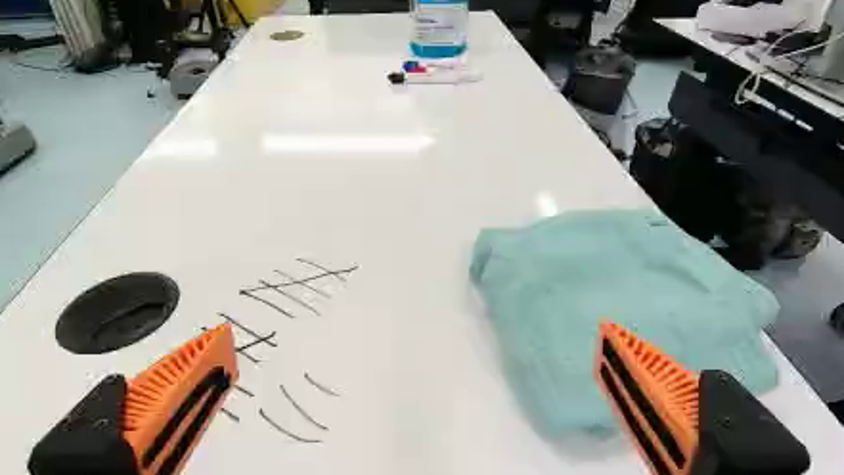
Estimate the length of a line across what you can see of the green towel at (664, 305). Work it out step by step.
True size ≈ 19.0 cm
Edges: (498, 341), (760, 286)
Apparent size = sqrt((760 - 498)^2 + (341 - 286)^2) = 268 px
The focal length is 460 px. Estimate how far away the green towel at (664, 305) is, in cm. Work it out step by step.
Depth = focal length * true size / apparent size = 460 * 19.0 / 268 = 32.6 cm
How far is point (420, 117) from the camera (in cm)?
66.4
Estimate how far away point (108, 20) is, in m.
3.378
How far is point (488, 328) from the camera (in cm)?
35.0
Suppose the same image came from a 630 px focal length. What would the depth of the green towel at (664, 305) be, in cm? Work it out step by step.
Depth = focal length * true size / apparent size = 630 * 19.0 / 268 = 44.7 cm
